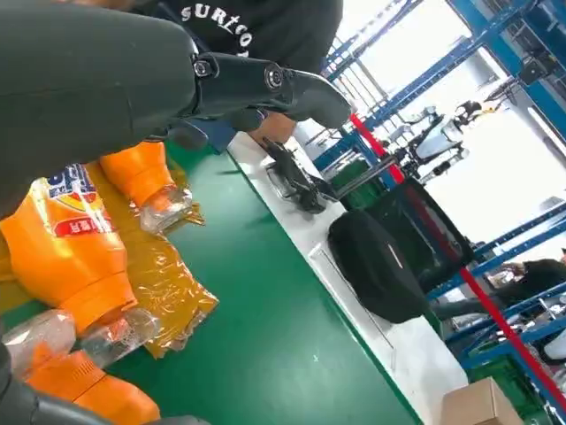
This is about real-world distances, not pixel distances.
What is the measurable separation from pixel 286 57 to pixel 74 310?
759 mm

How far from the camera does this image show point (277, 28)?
0.84 meters

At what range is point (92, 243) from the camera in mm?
262

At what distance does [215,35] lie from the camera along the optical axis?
0.86 metres

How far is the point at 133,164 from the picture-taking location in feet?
1.25

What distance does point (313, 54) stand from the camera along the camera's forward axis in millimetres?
852

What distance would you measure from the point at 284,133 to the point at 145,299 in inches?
24.69

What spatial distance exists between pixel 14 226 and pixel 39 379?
10.3 cm

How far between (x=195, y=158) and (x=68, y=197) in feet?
1.22

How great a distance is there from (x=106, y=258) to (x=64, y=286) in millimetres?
33

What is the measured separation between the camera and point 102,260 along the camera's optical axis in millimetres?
262

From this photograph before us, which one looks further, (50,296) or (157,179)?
(157,179)

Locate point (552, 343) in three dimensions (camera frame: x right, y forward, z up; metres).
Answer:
(1.715, 2.484, -0.840)

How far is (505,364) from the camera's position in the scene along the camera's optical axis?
85.48 inches

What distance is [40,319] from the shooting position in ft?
0.77

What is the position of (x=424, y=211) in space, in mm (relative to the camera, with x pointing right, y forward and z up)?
(568, 1564, 5)

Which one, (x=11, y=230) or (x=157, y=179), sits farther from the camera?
(x=157, y=179)

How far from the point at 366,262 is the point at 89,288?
0.66 metres

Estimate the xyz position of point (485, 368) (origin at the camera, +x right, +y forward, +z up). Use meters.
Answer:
(1.141, 2.186, -0.886)

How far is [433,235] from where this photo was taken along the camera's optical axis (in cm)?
155.2
